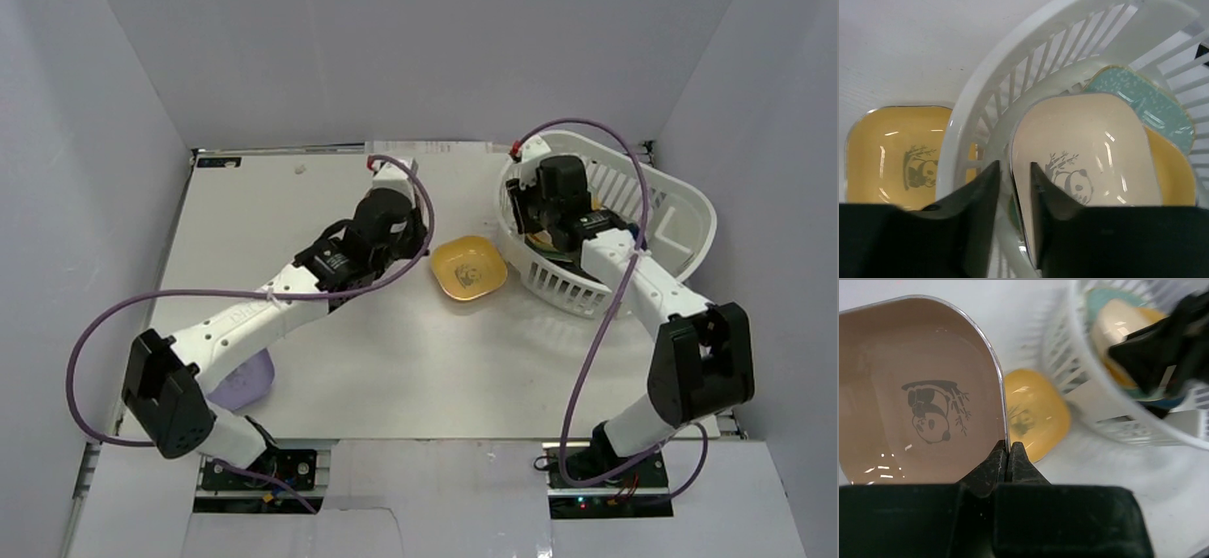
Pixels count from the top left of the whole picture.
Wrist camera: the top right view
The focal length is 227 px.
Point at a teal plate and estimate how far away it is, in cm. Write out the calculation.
Position in the image: (1148, 101)
Endpoints: (1096, 75), (1194, 135)
Size in pixels = sqrt((1194 - 1096)^2 + (135 - 75)^2) = 115 px
Physical size ≈ 13.3 cm
Depth = focal length * physical size / size in pixels = 227 * 13.3 / 115 = 26.3 cm
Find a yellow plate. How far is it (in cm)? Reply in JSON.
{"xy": [891, 156], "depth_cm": 28.6}
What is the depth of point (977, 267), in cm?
8.2
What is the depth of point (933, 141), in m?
0.29
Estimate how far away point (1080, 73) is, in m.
0.32
